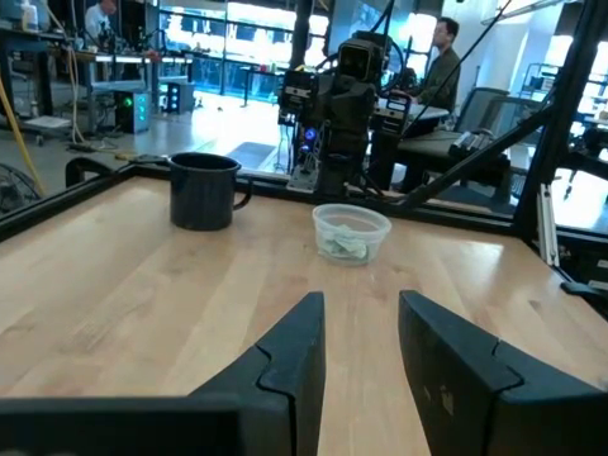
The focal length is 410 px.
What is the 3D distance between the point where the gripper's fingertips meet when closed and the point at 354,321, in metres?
0.320

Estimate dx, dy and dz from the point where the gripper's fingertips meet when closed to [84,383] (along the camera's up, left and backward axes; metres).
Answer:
(-0.092, 0.174, -0.192)

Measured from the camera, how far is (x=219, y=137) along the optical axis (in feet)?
15.551

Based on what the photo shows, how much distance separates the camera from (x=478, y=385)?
0.061 m

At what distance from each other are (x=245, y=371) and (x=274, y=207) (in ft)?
2.130

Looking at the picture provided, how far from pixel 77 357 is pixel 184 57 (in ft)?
16.001

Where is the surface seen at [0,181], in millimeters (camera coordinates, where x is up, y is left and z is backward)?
(174, 1144, -1586)

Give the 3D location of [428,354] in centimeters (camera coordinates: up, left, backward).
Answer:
(-2.5, -2.5, -8.1)

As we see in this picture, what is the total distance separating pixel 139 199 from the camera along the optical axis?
657mm

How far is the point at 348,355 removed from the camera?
1.204 ft

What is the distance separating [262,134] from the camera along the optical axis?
4.840 metres

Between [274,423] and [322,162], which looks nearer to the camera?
[274,423]

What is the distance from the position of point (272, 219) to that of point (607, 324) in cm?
47.0

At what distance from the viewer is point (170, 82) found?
15.451ft

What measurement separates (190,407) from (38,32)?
15.453 ft

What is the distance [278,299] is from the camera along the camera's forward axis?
0.438m

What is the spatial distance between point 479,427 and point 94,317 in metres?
0.382

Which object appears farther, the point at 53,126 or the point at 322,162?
the point at 53,126

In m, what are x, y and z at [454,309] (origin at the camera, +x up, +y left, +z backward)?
(-0.094, -0.174, -0.465)

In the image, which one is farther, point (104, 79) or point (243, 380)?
point (104, 79)

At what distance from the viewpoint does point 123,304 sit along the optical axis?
0.395 meters

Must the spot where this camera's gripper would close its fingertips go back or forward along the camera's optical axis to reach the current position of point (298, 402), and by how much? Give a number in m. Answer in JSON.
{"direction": "back", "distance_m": 0.048}

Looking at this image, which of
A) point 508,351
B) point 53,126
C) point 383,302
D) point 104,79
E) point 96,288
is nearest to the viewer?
point 508,351

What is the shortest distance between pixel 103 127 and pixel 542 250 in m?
4.899

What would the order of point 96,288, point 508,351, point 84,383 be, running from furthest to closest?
point 96,288 → point 84,383 → point 508,351

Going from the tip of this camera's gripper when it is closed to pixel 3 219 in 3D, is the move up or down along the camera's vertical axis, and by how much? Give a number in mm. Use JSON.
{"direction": "up", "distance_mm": 30}

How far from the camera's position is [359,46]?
0.562m
